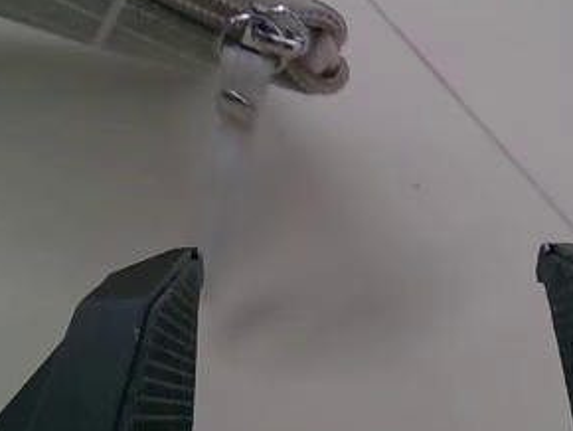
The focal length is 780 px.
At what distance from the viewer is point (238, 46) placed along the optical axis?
178 mm

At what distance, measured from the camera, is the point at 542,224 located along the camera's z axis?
10.72 inches

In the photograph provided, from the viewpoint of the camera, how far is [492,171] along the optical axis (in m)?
0.285

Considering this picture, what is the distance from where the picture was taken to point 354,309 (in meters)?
0.206

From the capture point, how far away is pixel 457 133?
294 mm

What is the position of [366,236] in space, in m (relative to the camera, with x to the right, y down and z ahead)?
(0.024, 0.006, 0.236)

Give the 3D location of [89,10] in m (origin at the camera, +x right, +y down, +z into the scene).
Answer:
(-0.045, -0.047, 0.181)

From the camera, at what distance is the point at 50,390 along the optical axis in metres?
0.067

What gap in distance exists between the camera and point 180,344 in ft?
0.274

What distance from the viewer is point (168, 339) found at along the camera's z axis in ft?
0.259

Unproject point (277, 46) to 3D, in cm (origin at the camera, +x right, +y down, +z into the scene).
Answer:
(-0.2, -3.8, 17.7)

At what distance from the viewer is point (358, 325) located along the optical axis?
0.200 meters
